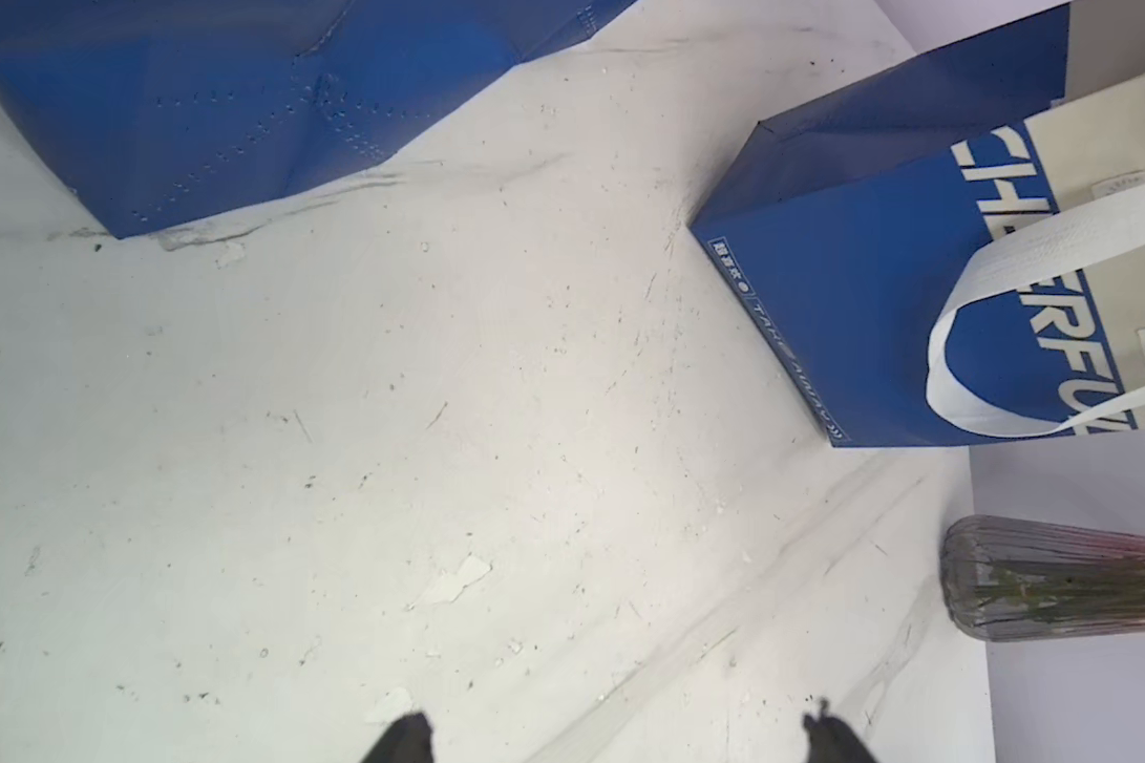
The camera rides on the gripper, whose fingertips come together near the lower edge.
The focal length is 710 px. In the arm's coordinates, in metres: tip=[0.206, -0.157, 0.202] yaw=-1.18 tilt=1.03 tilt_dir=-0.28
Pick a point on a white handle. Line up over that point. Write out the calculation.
White handle: at (1101, 229)
Going straight down, the gripper lands at: (192, 651)
Gap right in the image: about 0.267 m
Gap up in the image: about 0.154 m
Image right, in the arm's axes = (cos(yaw), sin(yaw)) = (cos(-1.18), sin(-1.18)) = (0.381, -0.925)
Image up, in the arm's axes = (-sin(yaw), cos(yaw)) = (0.925, 0.381)
Move = gap right * image right + gap up * image up = 0.267 * (0.381, -0.925) + 0.154 * (0.925, 0.381) = (0.244, -0.188) m
Goal = tip + move = (0.206, -0.157) + (0.244, -0.188) = (0.450, -0.345) m
Length of the move = sqrt(0.244^2 + (-0.188)^2) = 0.308 m
Lined up to begin with (within 0.02 m)? 0.308 >= 0.02, so no
